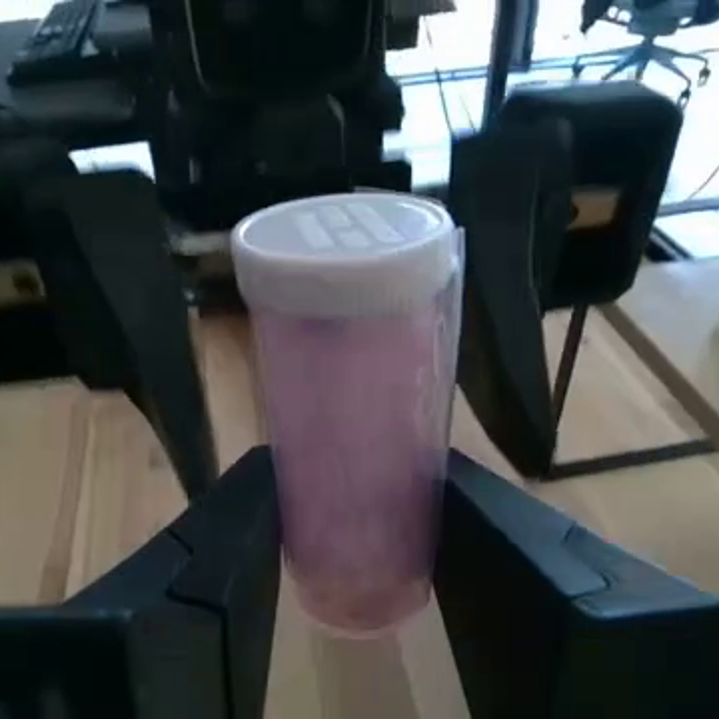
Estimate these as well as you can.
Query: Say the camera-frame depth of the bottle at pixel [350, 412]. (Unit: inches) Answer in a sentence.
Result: In this image, the depth of the bottle at pixel [350, 412] is roughly 3in.
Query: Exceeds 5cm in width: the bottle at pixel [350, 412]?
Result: nope
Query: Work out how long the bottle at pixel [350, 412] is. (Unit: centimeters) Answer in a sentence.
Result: Lengthwise, the bottle at pixel [350, 412] comes in at around 6cm.
